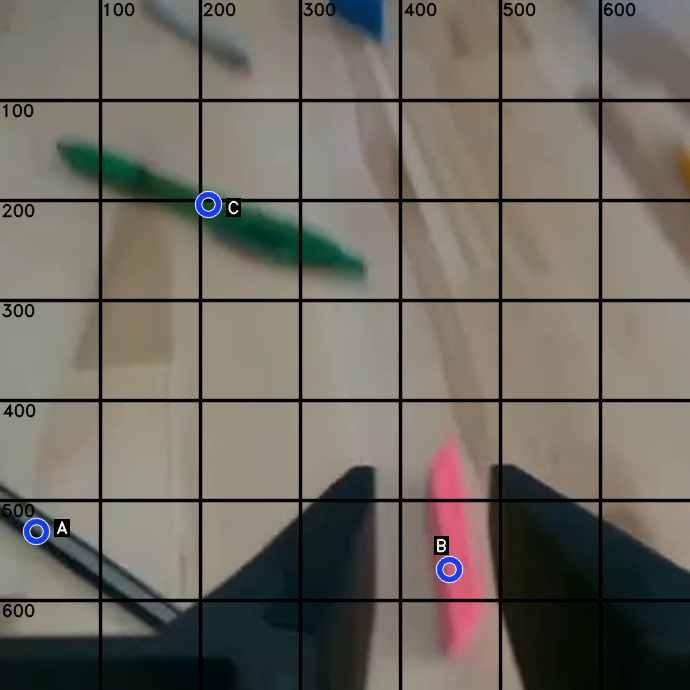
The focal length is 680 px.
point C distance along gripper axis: 0.160m.
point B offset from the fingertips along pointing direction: 0.049m.
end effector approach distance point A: 0.057m.
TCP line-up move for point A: Left: 0.100m; down: 0.045m.
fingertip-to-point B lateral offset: Right: 0.008m.
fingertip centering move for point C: Left: 0.072m; up: 0.028m.
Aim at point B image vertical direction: Down.
